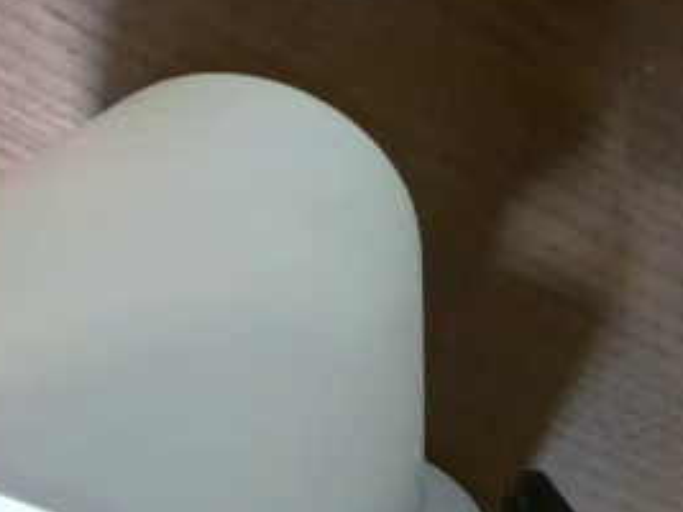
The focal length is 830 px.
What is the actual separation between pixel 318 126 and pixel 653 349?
0.07m

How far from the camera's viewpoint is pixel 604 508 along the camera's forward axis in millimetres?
167

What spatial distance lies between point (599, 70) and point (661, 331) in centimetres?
5.0

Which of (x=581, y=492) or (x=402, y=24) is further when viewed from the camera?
(x=581, y=492)

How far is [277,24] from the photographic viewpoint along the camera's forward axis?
12.0 cm

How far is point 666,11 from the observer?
0.11 metres

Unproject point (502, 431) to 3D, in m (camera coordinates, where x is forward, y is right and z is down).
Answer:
(0.159, 0.031, 0.034)

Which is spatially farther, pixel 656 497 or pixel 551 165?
pixel 656 497

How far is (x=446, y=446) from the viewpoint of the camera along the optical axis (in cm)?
16.4

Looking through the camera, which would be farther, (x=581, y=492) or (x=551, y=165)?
(x=581, y=492)

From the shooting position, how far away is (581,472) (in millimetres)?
162

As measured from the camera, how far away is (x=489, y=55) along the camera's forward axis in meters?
0.12

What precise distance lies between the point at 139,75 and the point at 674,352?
0.327ft

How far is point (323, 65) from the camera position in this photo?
4.82 inches

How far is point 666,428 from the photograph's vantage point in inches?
5.95

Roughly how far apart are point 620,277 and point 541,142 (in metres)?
0.03

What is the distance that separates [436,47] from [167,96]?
3.8cm

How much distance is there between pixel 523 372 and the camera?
0.491 ft

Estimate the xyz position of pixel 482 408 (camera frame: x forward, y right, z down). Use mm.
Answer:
(156, 27, 29)

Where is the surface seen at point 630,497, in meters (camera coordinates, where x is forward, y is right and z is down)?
(0.164, 0.058, 0.049)
